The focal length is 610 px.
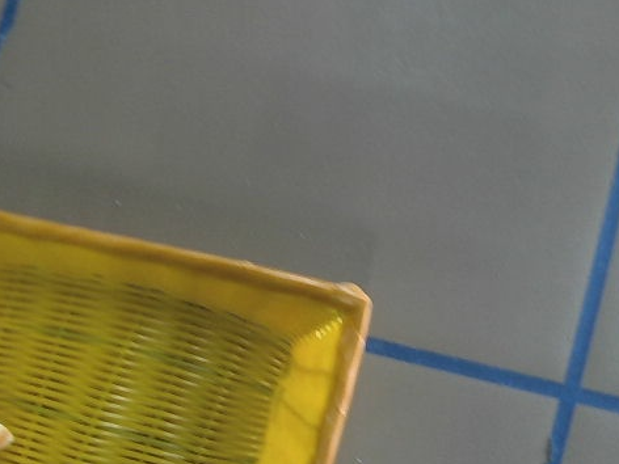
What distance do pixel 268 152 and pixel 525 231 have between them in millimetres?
167

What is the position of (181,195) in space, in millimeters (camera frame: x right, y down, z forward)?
(-80, -23, 385)

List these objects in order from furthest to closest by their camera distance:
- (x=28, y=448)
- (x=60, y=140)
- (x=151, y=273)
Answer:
(x=60, y=140)
(x=28, y=448)
(x=151, y=273)

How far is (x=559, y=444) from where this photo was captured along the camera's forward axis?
356 mm

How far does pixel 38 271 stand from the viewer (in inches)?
14.71

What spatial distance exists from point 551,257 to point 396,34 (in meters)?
0.169

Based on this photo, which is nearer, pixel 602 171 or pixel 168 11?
pixel 602 171

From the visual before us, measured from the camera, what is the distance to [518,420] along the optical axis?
35.9 cm

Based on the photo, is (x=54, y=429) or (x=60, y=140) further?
(x=60, y=140)

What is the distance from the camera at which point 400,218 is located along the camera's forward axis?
14.73 inches

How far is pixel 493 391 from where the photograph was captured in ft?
1.185

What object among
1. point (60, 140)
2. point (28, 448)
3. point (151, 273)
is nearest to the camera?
point (151, 273)

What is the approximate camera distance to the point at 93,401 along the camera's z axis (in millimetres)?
363

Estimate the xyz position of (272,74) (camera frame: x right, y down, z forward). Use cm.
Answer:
(-2.3, -10.0, 38.8)

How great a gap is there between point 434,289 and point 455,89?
0.125 meters

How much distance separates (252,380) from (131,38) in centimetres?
23.0

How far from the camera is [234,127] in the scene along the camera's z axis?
38.7 centimetres

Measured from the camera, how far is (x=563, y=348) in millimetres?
360

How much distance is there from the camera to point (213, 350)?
0.365 metres

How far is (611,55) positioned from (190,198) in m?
0.277

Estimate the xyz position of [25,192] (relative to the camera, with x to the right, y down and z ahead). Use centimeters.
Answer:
(-17.9, -2.5, 39.2)

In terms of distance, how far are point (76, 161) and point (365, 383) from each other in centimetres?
22.9

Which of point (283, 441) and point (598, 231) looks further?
point (598, 231)
